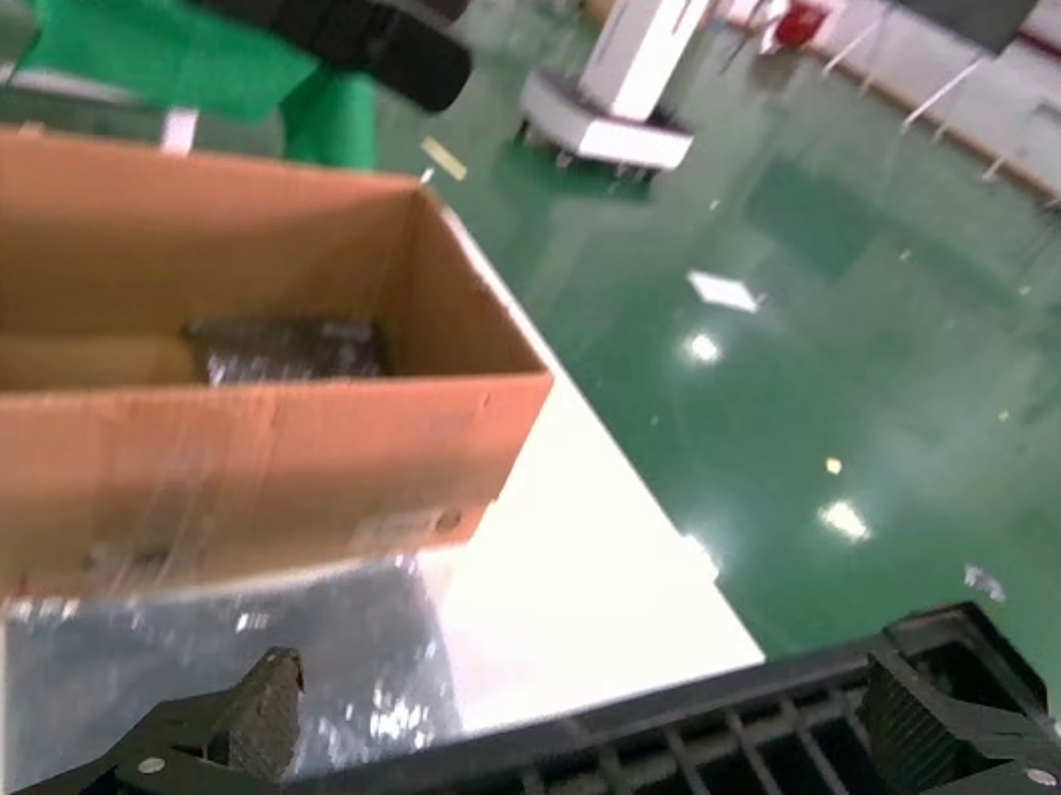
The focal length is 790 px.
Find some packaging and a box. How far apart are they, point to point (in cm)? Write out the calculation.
Packaging: pixel (230, 651), depth ≈ 44.8 cm
Box: pixel (230, 399), depth ≈ 38.1 cm
Offset in the image plane ≈ 15.2 cm
Depth offset = 44.8 - 38.1 = 6.7 cm
Distance = √(offset in the image plane² + depth offset²) = √(15.2² + 6.7²) = 16.6 cm
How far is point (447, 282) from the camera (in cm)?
60.0
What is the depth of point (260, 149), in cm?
234.4
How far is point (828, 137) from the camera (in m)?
5.349
